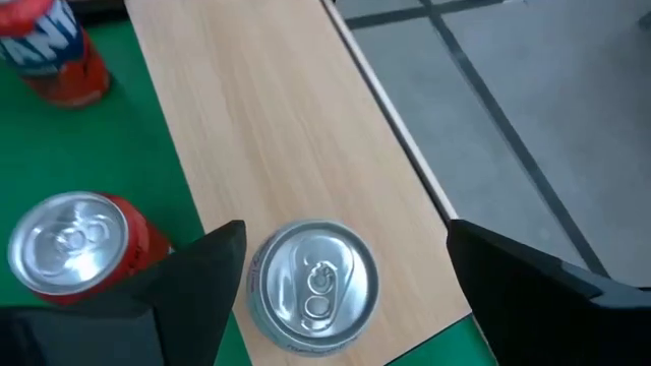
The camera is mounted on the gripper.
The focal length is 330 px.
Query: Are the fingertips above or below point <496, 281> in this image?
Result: Above.
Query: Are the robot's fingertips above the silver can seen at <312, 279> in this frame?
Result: Yes.
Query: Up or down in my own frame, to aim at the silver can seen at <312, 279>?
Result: Down.
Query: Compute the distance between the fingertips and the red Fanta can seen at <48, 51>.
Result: 0.288 m.
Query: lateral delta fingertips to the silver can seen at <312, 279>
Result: Left by 0.016 m.
